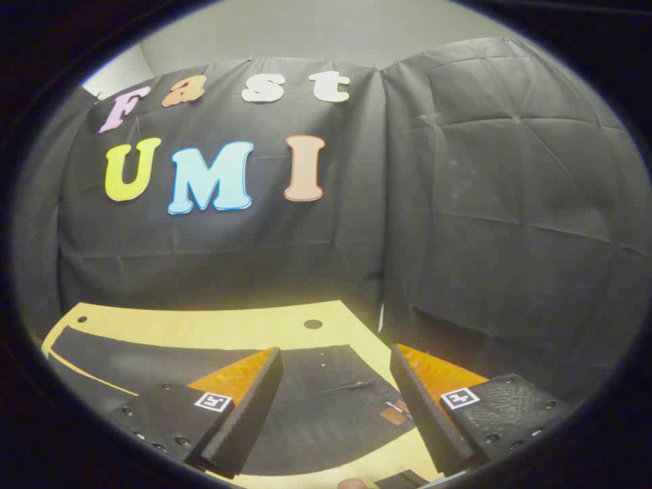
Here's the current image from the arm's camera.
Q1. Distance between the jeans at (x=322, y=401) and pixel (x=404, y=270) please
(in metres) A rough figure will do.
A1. It comes to 0.62 metres.

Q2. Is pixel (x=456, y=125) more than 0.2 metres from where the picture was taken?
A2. yep

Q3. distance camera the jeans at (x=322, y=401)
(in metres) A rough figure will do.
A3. Estimated at 0.28 metres.

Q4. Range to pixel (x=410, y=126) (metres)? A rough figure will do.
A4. Approximately 0.72 metres.

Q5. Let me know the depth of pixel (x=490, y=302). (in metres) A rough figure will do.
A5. Somewhere near 0.47 metres.

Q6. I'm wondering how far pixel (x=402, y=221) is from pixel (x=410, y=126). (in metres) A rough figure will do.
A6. Looks like 0.46 metres.

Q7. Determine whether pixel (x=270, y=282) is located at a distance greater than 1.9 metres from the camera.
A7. nope

